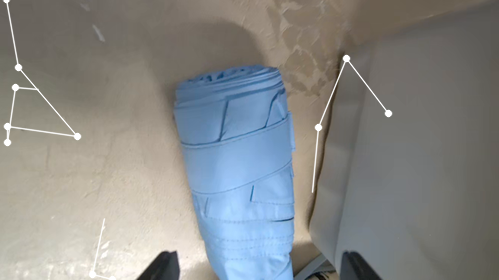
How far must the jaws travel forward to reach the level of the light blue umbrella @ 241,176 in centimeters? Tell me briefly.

5.4 cm or so.

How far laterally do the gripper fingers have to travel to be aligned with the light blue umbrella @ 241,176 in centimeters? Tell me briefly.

1.2 cm left or so.

